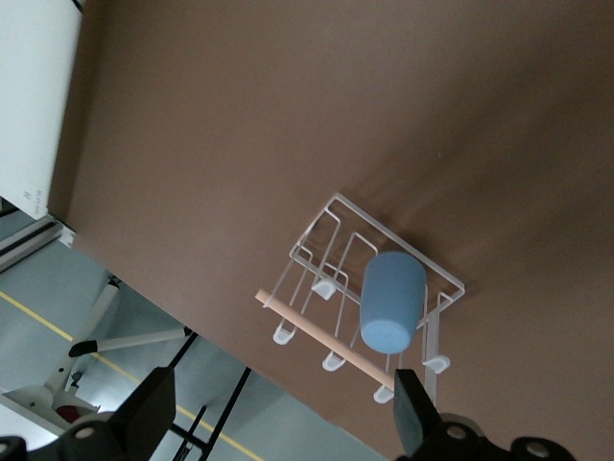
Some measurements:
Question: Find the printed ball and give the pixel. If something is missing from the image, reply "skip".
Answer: skip

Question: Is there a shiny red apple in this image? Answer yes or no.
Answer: no

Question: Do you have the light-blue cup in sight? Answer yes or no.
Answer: yes

